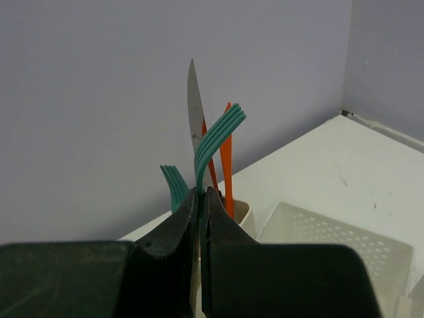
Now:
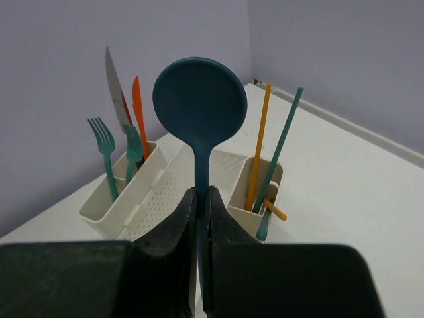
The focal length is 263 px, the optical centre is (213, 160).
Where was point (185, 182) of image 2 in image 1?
hidden
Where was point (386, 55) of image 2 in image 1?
out of view
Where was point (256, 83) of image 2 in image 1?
[346, 115]
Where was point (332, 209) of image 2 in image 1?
out of view
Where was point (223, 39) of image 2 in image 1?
[314, 60]
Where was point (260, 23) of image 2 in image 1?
[367, 41]
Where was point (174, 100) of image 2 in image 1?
moved
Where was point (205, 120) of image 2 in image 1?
moved
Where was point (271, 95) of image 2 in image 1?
[370, 130]
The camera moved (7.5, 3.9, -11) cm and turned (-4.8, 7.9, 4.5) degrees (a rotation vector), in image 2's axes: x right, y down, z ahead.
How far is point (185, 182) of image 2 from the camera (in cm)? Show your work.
Same point in image 1: hidden, so can't triangulate
Depth by eye: about 41.7 cm
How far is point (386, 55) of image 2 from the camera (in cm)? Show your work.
Same point in image 1: out of view, so can't triangulate
Depth by eye: about 37.9 cm
